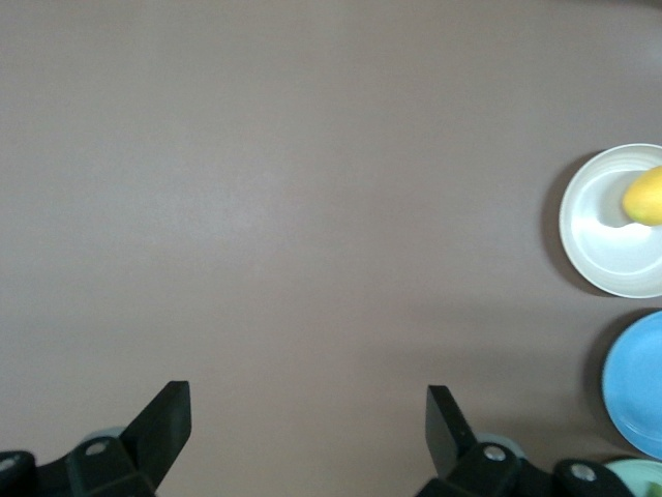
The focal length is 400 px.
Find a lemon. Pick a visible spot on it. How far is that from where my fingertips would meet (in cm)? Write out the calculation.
Where the fingertips would meet: pixel (309, 404), depth ~ 16.4 cm
Lemon: pixel (647, 196), depth ~ 47.8 cm
Ahead = object depth - fingertip depth = 47.8 - 16.4 = 31.4 cm
Right of the fingertips ~ 38.7 cm
Down from the fingertips ~ -13.1 cm
Total distance = sqrt(ahead**2 + right**2 + down**2) = sqrt(31.4**2 + 38.7**2 + (-13.1)**2) = 51.5 cm
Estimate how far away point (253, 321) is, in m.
0.538
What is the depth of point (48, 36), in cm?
53.7
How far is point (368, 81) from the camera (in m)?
0.533
